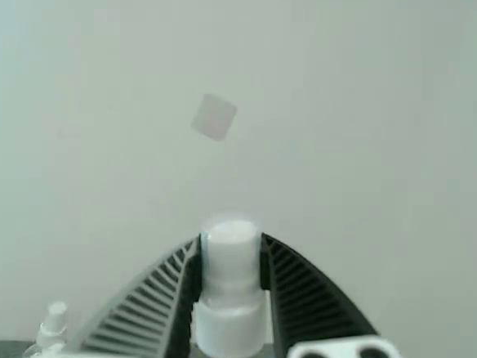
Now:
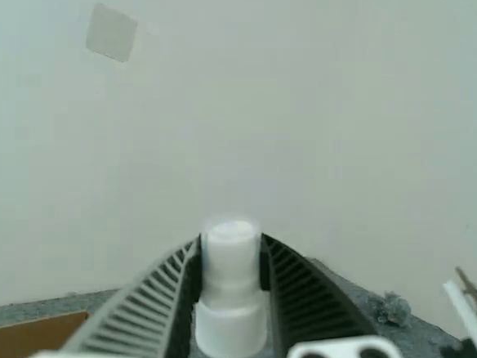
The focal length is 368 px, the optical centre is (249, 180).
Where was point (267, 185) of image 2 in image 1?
[333, 267]
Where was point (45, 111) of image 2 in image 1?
[151, 184]
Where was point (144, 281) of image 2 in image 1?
on the gripper
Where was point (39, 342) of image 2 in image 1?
out of view
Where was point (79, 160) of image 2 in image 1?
[169, 227]
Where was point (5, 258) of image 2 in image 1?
[95, 303]
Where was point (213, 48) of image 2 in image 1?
[297, 140]
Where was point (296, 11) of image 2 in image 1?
[378, 109]
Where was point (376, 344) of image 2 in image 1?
on the gripper
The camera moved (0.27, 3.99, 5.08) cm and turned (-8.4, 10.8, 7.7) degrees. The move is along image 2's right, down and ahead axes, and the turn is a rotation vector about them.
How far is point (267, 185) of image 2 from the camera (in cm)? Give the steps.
In image 1: (333, 267)
Lens distortion: small
With the camera's turn undone = (333, 267) rotated by (8.4, -10.8, -7.7) degrees = (268, 203)
Shift in y = 203 - 185 = 18 px
Pixels from centre = 203 - 180 = 23 px
Depth = (focal length · move down - pixels from centre · move ahead) / shift = (368 · 3.99 - 23 · 5.08) / 18 = (1468.32 - 116.84) / 18 = 1351.48 / 18 = 75.1 cm
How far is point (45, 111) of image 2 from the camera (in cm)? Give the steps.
In image 1: (151, 184)
Lens distortion: small
With the camera's turn undone = (151, 184) rotated by (8.4, -10.8, -7.7) degrees = (69, 147)
Shift in y = 147 - 111 = 36 px
Pixels from centre = 147 - 180 = -33 px
Depth = (focal length · move down - pixels from centre · move ahead) / shift = (368 · 3.99 - (-33) · 5.08) / 36 = (1468.32 - (-167.64)) / 36 = 1635.96 / 36 = 45.4 cm
